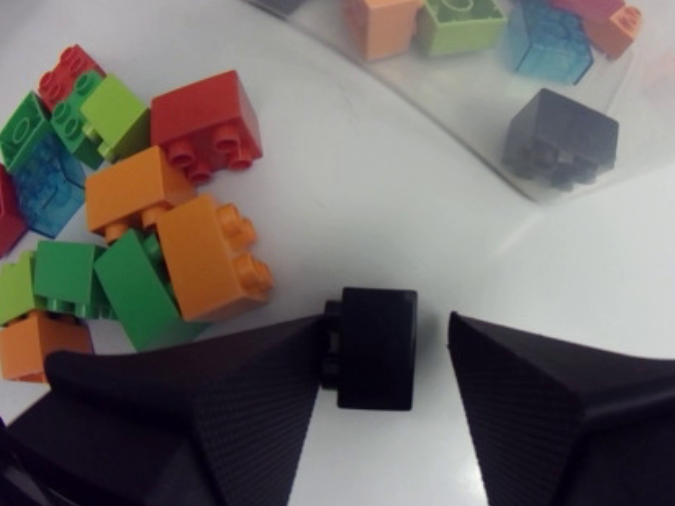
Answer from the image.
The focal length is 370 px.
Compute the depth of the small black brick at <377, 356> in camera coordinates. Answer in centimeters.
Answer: About 11.2 cm.
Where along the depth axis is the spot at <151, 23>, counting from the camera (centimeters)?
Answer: About 15.2 cm.
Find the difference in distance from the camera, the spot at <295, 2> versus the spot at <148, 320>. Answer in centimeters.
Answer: About 2.5 cm.
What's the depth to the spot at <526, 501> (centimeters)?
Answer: About 5.8 cm.
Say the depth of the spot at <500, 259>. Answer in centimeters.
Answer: About 12.2 cm.
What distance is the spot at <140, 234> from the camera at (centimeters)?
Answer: About 10.2 cm.
